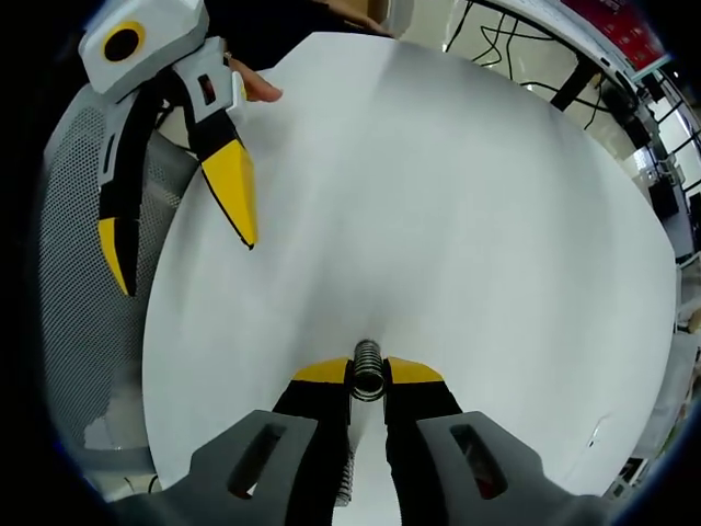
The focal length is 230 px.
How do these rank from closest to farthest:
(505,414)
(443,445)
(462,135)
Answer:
(443,445) → (505,414) → (462,135)

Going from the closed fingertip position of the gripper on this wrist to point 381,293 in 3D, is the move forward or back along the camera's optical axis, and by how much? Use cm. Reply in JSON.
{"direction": "forward", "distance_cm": 2.5}

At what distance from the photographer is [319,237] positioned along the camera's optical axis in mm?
158

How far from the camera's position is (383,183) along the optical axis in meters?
0.166

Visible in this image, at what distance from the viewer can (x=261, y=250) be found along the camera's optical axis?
6.12 inches

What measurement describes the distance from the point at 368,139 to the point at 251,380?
208 millimetres

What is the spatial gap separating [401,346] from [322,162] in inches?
5.78

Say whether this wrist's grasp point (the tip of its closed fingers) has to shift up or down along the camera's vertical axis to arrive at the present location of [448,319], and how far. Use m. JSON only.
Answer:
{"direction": "up", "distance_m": 0.021}

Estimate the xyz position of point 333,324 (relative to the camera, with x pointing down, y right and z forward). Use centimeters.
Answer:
(4.2, -1.7, 14.6)

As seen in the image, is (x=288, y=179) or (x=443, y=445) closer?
(x=443, y=445)

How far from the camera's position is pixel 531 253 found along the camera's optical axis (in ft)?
0.514

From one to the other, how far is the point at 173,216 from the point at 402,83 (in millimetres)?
270

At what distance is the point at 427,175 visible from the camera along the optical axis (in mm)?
168

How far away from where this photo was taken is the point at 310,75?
0.195 metres

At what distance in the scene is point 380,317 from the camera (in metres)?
0.147

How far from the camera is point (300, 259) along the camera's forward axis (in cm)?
15.4

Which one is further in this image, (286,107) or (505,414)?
(286,107)

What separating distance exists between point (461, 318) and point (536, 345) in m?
0.081

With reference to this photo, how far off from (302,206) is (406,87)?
6.73 inches

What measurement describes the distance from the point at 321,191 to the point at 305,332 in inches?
3.96

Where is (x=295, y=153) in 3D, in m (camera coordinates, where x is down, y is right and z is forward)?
(-0.087, -0.053, 0.172)

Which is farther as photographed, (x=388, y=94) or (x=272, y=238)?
(x=388, y=94)

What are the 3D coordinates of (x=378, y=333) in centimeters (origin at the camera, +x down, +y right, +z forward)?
(4.8, 1.2, 14.5)

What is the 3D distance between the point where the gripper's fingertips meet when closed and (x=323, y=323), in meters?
0.040

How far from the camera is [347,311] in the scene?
148mm

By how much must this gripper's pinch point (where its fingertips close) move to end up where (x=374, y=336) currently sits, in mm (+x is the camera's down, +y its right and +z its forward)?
(-12, 5, 19)

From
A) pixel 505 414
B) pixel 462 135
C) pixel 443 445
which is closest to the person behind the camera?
pixel 443 445
